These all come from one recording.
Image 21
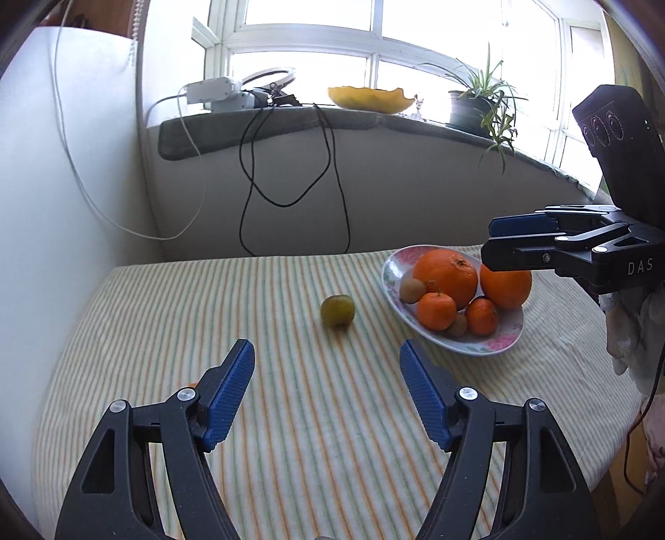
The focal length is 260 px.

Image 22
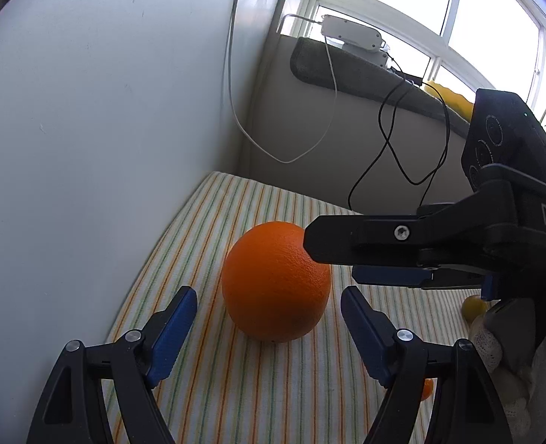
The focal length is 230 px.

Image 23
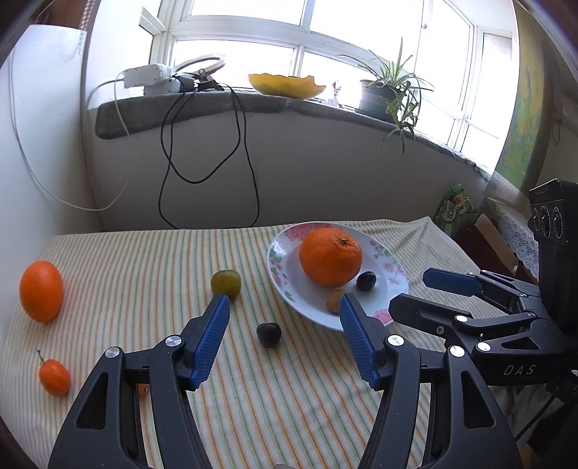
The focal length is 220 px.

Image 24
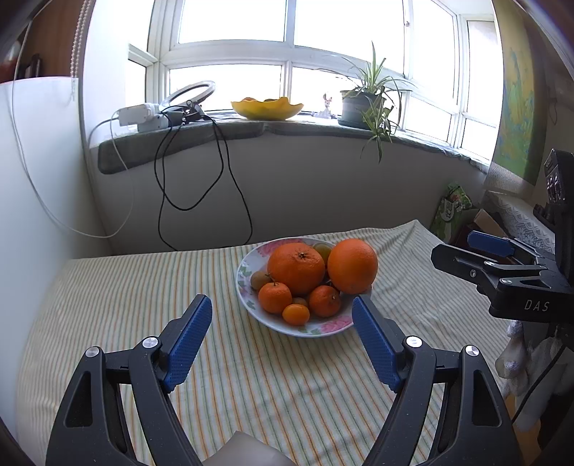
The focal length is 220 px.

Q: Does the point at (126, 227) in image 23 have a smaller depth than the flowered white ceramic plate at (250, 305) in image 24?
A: No
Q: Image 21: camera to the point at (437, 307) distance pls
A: 20.9 cm
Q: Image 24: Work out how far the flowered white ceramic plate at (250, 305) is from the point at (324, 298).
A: 8.3 cm
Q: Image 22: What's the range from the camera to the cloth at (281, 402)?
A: 10.1 cm
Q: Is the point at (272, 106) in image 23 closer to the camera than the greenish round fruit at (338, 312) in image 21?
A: No
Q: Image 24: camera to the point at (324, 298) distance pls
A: 24.1 cm
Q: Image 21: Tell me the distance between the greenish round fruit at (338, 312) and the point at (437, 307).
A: 9.0 cm
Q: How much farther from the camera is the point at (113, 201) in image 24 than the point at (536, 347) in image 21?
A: 21.0 cm
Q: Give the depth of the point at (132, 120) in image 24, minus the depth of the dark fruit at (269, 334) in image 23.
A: 20.8 cm
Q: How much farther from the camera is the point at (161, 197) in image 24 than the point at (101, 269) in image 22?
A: 37.7 cm
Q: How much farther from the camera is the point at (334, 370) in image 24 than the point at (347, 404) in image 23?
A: 4.9 cm
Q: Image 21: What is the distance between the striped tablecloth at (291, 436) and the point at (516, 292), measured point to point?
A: 24.4 cm
